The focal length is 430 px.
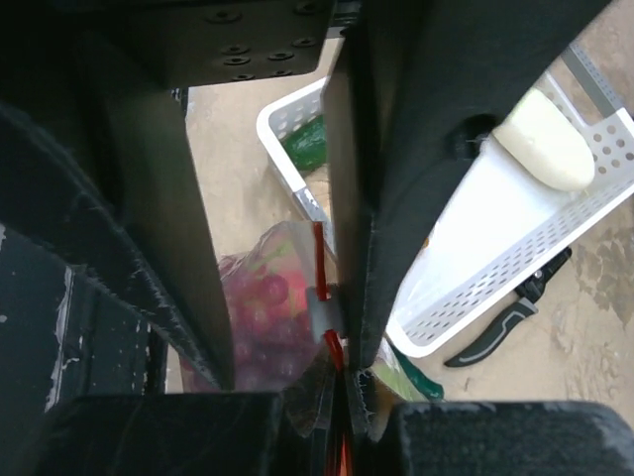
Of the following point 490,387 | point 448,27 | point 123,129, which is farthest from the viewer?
point 490,387

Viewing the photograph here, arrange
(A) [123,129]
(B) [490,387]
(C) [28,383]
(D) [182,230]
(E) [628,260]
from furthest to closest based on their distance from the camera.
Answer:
(E) [628,260] > (B) [490,387] > (C) [28,383] > (D) [182,230] > (A) [123,129]

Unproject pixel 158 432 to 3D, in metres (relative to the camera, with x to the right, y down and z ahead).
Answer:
(-0.012, 0.014, 0.032)

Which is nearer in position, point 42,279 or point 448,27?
point 448,27

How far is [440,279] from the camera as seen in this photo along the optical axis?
0.385 m

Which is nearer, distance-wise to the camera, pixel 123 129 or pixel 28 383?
pixel 123 129

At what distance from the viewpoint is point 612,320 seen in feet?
1.339

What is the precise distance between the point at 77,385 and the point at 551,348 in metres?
0.405

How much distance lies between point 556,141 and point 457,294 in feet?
0.558

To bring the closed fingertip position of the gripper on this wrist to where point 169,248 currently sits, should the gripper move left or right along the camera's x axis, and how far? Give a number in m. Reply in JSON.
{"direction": "left", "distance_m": 0.034}

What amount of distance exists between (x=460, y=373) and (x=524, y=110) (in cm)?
24.6

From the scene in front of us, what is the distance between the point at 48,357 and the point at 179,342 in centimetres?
29.4

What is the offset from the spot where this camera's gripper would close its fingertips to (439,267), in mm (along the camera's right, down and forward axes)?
(105, -11, 242)

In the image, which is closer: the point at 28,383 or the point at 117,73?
the point at 117,73

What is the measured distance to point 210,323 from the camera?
99 millimetres

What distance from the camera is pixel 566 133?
386mm

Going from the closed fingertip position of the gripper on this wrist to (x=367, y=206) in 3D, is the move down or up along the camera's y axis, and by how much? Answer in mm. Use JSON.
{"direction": "up", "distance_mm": 43}

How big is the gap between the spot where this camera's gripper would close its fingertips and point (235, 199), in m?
0.258

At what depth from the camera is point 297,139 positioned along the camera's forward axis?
34.5 centimetres

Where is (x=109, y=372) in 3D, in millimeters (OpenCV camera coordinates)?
(-156, 101, 333)

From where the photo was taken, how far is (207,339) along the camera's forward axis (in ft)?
0.315

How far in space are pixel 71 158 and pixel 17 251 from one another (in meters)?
0.348

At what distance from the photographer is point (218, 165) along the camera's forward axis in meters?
0.386

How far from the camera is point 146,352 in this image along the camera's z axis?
34.0 cm

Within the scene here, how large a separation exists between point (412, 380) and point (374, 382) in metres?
0.272

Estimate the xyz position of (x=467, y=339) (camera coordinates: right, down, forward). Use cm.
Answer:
(13.7, 9.2, 38.1)

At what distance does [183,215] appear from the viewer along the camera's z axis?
92 millimetres
